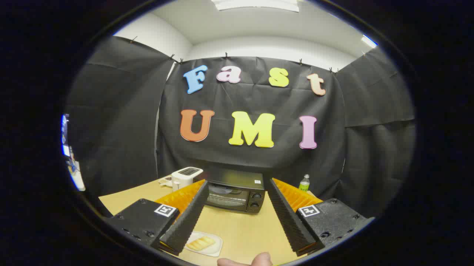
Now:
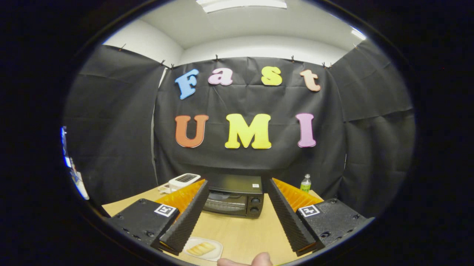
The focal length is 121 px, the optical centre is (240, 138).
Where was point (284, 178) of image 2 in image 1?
[284, 177]
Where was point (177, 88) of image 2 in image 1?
[185, 82]
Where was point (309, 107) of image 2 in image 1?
[312, 110]
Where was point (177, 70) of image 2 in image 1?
[185, 64]
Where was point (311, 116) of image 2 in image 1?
[314, 119]
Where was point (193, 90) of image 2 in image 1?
[201, 85]
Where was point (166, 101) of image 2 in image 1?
[173, 94]
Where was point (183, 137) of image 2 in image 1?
[187, 131]
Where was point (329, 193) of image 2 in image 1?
[326, 195]
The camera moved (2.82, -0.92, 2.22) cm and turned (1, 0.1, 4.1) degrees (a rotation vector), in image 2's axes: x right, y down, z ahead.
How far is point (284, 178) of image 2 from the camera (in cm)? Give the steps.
In image 1: (284, 177)
Lens distortion: too large to triangulate
Depth by eye: about 85.4 cm
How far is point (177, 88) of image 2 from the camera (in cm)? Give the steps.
In image 1: (185, 82)
Lens distortion: too large to triangulate
Depth by eye: about 102.5 cm
